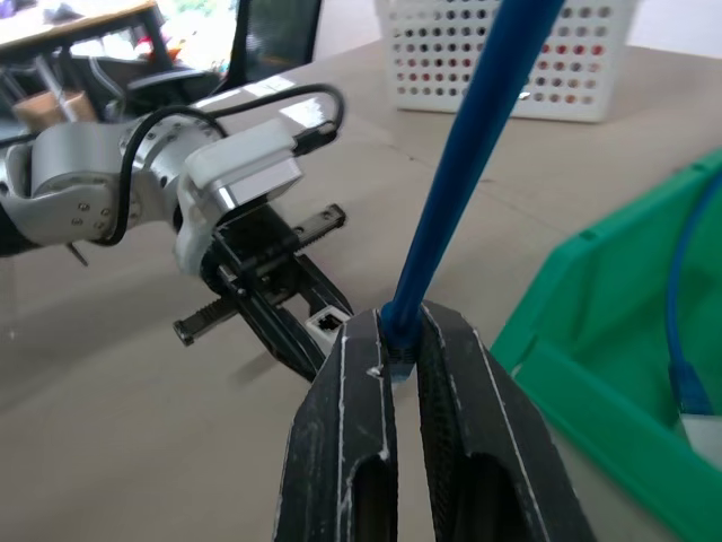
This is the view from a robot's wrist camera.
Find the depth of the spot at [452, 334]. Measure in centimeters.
7.9
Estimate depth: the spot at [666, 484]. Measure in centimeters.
15.7
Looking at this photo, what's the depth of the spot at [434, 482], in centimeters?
6.9
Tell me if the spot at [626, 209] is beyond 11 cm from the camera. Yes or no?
Yes
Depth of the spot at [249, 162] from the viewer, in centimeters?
18.5
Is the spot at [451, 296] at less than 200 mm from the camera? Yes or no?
No
